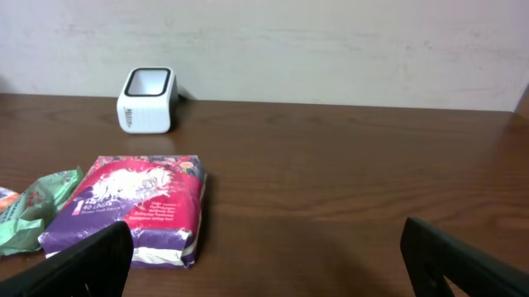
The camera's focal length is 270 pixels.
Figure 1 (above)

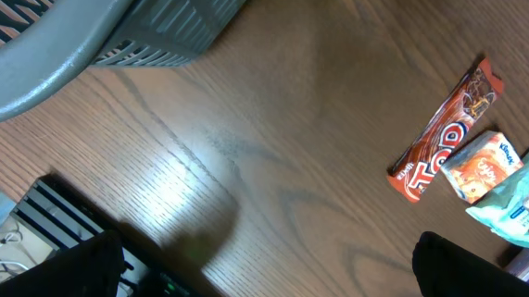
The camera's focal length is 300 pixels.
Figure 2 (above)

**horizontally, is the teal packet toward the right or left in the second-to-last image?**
Left.

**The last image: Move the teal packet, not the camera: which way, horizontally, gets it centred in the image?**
Left.

